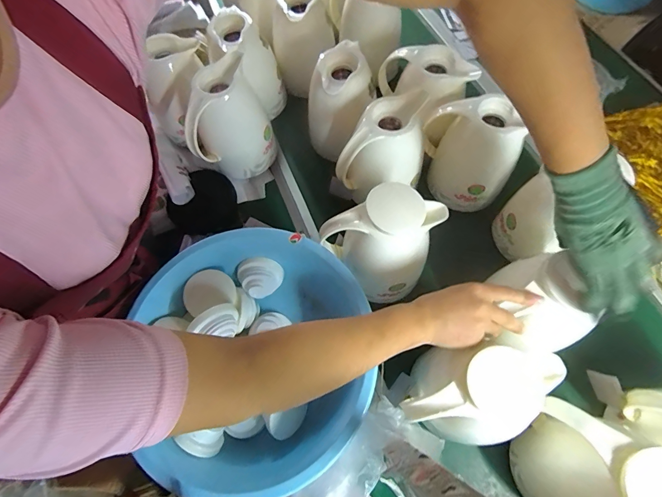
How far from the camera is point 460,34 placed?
0.932 m

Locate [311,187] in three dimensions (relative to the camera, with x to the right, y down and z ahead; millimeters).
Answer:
(-43, -133, 763)

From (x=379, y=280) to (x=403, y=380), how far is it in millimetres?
170

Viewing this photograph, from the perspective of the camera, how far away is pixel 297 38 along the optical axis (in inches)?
30.07

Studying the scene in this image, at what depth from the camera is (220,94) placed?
2.035 feet

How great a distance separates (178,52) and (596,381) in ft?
3.046

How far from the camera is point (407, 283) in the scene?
57.6 centimetres

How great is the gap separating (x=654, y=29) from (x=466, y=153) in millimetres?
1499

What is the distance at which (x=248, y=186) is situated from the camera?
0.765 meters

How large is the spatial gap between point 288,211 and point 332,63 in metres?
0.296

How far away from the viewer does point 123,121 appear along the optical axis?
0.268 metres

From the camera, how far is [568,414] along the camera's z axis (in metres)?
0.411

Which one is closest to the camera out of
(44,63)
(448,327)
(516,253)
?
(44,63)

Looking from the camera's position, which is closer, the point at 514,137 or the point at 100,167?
the point at 100,167

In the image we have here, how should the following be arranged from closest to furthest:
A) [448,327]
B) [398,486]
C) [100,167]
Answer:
[100,167]
[448,327]
[398,486]

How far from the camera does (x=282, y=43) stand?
2.507 feet

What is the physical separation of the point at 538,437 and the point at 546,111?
43.3 centimetres

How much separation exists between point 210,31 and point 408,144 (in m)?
0.446

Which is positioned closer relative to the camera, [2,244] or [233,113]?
[2,244]

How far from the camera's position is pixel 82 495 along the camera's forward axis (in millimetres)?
627

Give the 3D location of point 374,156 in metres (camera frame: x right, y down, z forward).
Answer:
(0.077, -0.163, 0.618)

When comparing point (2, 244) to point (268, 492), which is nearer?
point (2, 244)

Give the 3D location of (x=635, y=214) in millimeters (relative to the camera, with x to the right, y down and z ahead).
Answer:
(308, -34, 355)
